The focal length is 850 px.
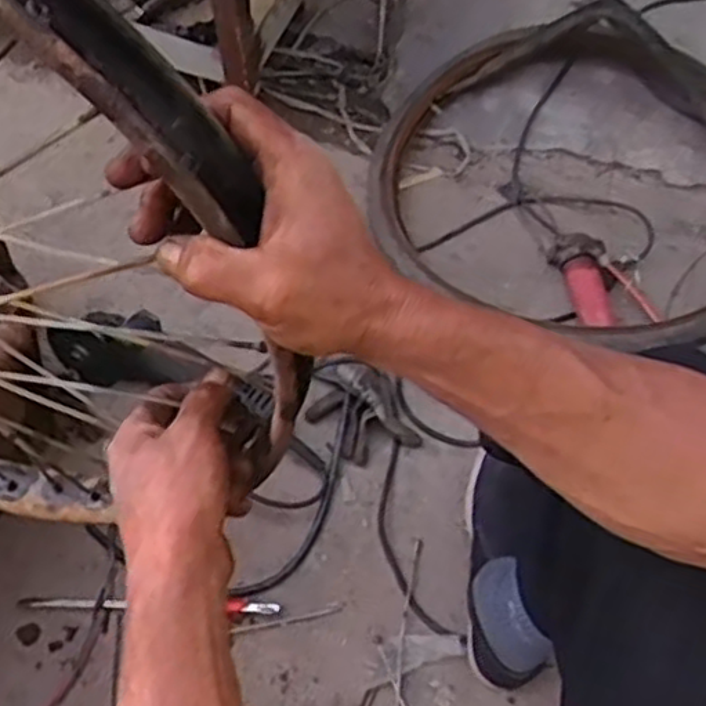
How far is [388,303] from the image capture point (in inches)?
14.97

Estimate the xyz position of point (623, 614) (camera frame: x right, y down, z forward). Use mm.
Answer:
(170, 164, 541)

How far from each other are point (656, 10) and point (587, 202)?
15.87 inches

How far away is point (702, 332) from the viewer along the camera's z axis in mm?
1069

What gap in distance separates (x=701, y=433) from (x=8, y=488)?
522 mm

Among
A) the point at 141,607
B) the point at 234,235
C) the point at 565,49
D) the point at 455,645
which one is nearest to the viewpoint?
the point at 234,235

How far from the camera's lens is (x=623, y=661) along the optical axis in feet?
1.742

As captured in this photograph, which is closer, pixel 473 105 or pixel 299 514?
pixel 299 514

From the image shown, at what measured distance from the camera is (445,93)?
50.86 inches

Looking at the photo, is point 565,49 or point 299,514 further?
point 565,49

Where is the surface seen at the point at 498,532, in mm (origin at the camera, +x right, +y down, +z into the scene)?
(148, 184, 878)

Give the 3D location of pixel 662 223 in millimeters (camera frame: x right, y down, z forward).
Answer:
(464, -195, 1281)

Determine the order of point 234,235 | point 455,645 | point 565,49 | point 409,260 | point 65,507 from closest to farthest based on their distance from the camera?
point 234,235 → point 65,507 → point 455,645 → point 409,260 → point 565,49

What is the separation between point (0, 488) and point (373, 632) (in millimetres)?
438

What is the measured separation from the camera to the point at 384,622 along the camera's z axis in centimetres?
93.4

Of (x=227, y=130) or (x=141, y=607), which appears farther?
(x=141, y=607)

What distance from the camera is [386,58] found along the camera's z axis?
1.400m

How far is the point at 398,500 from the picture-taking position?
1.012 m

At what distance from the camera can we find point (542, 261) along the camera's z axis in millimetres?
1216

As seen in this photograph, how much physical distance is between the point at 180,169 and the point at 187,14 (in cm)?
103.8

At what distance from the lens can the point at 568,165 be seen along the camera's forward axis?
1.310 metres

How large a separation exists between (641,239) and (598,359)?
0.891 m

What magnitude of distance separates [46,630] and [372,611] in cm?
35.0
